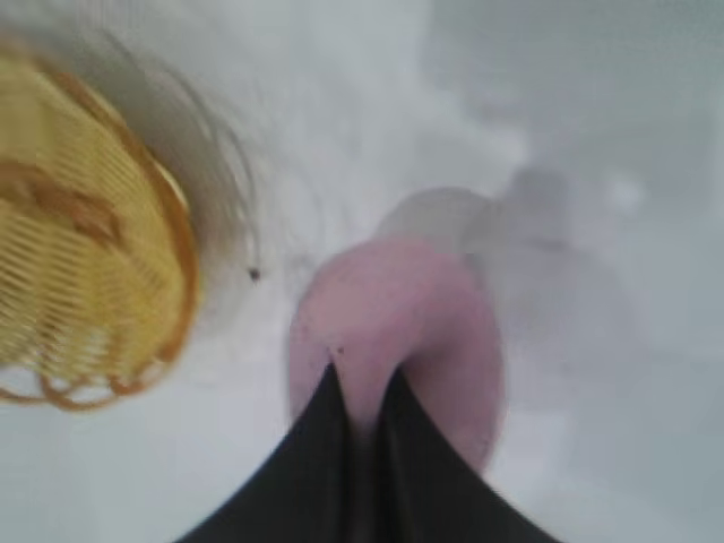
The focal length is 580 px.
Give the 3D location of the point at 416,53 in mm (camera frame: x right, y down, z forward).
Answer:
(14, -56, 157)

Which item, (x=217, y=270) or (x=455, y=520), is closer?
(x=455, y=520)

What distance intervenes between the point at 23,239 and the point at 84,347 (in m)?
0.046

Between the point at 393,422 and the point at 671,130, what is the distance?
10.3cm

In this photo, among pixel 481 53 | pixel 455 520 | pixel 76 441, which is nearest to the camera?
pixel 455 520

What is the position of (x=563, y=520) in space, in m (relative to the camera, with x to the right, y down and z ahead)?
(0.061, 0.081, 0.181)

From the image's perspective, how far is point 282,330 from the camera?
19.8 cm

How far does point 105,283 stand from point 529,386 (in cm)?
14.7

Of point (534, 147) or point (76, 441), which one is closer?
point (534, 147)

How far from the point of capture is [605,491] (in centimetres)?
17.4

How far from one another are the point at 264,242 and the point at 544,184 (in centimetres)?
9.0

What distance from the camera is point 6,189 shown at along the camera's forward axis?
0.209 meters

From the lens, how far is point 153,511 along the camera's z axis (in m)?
0.244

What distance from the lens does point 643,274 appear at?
154mm

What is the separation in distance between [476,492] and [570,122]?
105 millimetres

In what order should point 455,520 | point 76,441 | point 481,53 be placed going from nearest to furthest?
point 455,520, point 481,53, point 76,441

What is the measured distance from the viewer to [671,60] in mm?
138

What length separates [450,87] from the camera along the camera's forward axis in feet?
0.515

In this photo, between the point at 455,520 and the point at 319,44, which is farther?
the point at 319,44

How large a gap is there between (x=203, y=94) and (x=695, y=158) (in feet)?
0.460

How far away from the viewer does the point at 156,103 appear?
0.625ft

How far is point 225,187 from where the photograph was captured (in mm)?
191

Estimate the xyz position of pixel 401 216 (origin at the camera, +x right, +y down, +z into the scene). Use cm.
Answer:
(1.1, -1.3, 17.2)
